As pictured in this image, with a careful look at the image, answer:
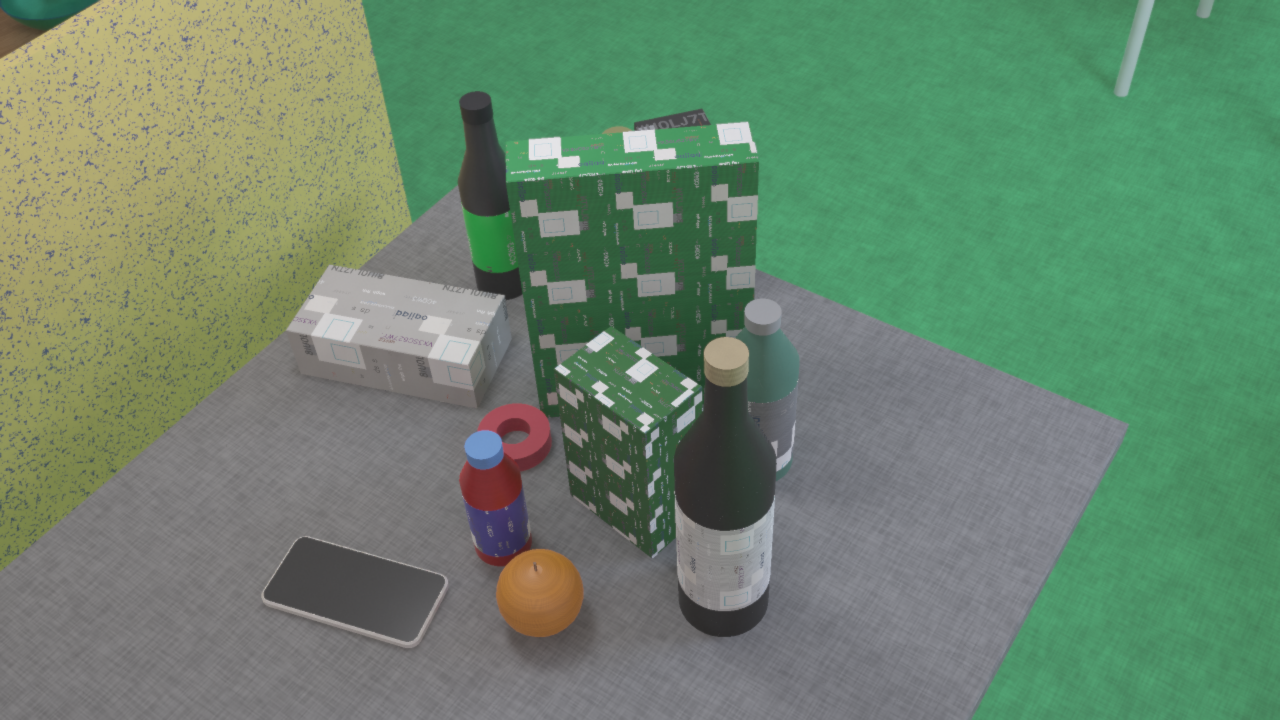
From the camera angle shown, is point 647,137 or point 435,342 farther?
point 435,342

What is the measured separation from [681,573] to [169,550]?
0.466 m

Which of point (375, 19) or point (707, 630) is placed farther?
point (375, 19)

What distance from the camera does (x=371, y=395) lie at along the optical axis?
124.7 centimetres

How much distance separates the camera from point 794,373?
1065mm

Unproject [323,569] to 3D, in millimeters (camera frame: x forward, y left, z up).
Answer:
(1099, 274, -181)

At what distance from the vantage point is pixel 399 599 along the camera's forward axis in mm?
1075

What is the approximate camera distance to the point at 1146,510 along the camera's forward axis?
1.924 m

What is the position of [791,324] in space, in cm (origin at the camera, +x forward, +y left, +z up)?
(129.0, -15.4, 3.6)

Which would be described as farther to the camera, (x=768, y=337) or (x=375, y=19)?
(x=375, y=19)

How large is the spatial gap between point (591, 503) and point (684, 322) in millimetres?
182

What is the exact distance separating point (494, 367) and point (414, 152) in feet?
4.770

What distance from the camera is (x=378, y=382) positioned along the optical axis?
1244 millimetres

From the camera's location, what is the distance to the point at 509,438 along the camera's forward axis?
47.33 inches

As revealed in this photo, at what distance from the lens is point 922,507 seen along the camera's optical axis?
1128mm

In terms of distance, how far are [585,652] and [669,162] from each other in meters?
0.405

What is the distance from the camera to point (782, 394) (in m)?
1.068
